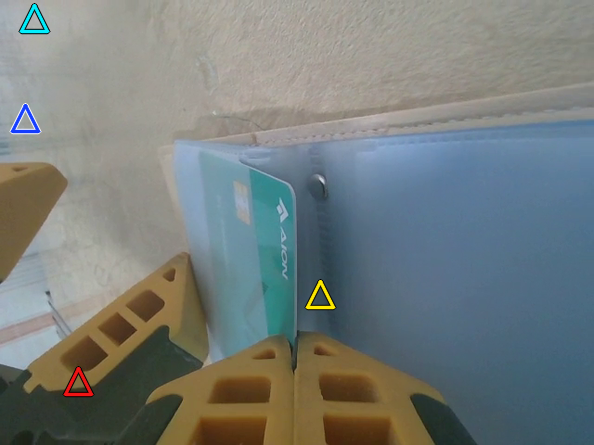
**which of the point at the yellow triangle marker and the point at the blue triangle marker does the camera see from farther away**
The point at the blue triangle marker.

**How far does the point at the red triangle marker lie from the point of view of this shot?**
102mm.

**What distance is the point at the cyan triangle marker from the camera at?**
261mm.

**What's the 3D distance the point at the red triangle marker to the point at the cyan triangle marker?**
279mm.

